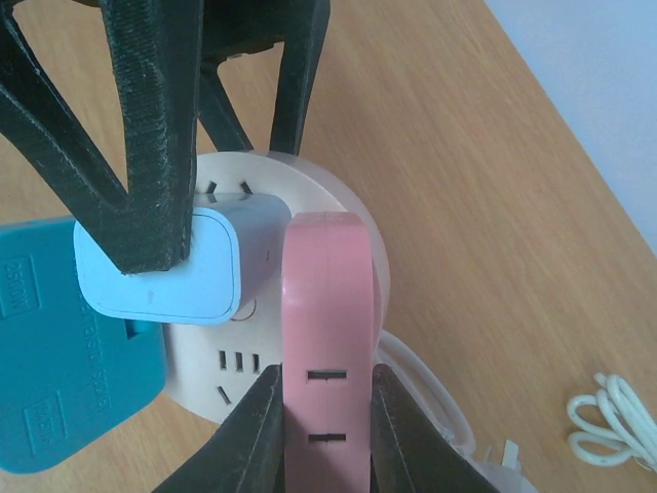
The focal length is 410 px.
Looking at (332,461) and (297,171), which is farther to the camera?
(297,171)

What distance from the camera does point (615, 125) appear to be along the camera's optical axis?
0.443m

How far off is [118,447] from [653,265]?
530mm

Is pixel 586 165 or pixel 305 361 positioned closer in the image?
pixel 305 361

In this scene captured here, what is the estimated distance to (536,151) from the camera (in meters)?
0.443

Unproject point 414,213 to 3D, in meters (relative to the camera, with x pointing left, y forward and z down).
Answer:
(-0.078, 0.356, -0.027)

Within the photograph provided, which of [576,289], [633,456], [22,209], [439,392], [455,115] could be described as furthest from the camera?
[455,115]

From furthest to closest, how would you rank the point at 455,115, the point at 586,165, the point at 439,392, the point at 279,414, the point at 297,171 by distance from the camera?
the point at 586,165, the point at 455,115, the point at 439,392, the point at 297,171, the point at 279,414

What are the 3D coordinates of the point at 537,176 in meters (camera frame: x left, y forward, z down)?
(-0.226, 0.429, -0.072)

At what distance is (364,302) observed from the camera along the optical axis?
0.265 ft

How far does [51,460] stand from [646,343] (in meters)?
0.484

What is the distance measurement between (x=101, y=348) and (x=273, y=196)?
6.7cm

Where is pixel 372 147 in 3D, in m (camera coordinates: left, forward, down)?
(-0.042, 0.367, -0.087)

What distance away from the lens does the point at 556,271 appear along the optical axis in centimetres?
38.7

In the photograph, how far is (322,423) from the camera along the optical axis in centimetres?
8.1

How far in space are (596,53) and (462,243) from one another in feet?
0.921

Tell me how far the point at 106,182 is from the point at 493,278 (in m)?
0.338

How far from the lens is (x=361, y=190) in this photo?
346 millimetres

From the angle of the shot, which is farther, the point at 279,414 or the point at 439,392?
the point at 439,392

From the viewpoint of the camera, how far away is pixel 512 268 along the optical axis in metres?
0.371

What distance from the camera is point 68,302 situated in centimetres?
10.7

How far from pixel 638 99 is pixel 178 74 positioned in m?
0.507

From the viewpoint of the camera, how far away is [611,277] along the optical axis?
0.410m
